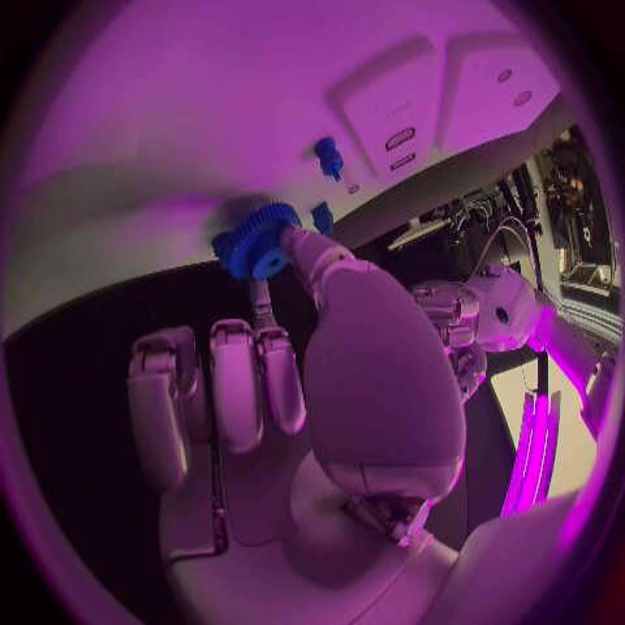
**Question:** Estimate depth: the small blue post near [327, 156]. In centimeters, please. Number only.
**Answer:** 8.8

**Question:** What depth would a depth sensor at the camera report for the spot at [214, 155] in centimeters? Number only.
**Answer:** 6.3

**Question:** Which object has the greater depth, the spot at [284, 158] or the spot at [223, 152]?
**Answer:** spot at [284, 158]

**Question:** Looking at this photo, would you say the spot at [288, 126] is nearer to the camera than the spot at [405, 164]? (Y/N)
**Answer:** Y

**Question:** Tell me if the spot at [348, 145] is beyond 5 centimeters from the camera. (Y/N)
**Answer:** Y

